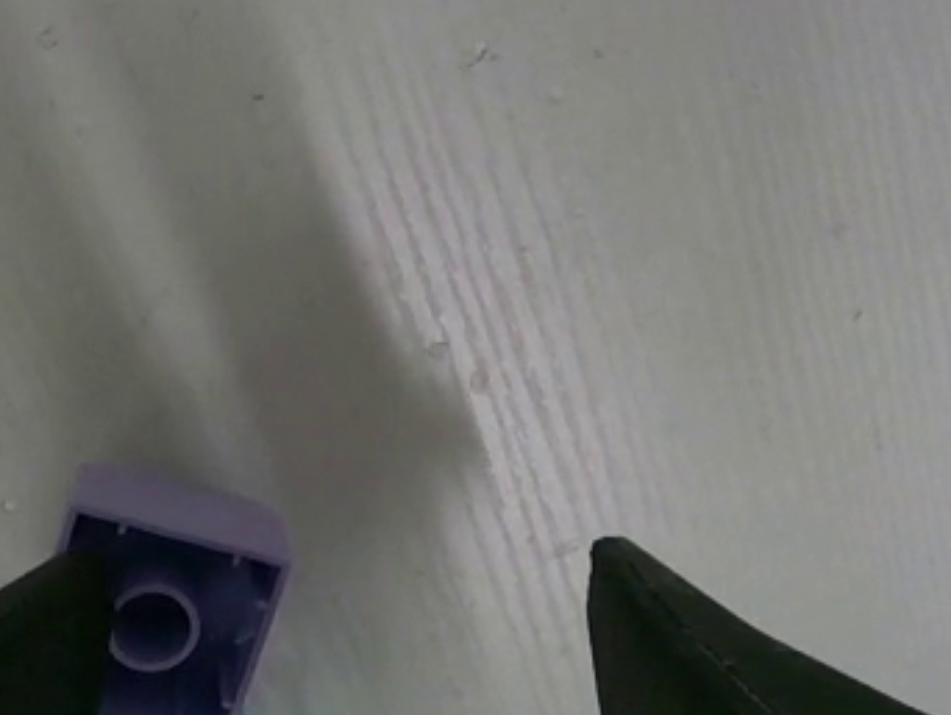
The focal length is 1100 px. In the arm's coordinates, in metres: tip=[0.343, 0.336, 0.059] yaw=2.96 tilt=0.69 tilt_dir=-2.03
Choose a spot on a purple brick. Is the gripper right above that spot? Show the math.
Purple brick: pixel (198, 557)
Going straight down, the gripper lands at: (315, 508)
Gap right in the picture ~ -0.019 m
Gap up in the picture ~ -0.001 m
Picture right, in the arm's axes = (cos(yaw), sin(yaw)) = (cos(2.96), sin(2.96)) = (-0.984, 0.181)
Picture up, in the arm's axes = (-sin(yaw), cos(yaw)) = (-0.181, -0.984)
Move = gap right * picture right + gap up * picture up = -0.019 * (-0.984, 0.181) + (-0.001) * (-0.181, -0.984) = (0.019, -0.002) m
Target = tip + move = (0.343, 0.336) + (0.019, -0.002) = (0.362, 0.334) m
Length of the move = sqrt(0.019**2 + (-0.002)**2) = 0.019 m
Lined up (within 0.02 m)? 0.019 < 0.02, so yes
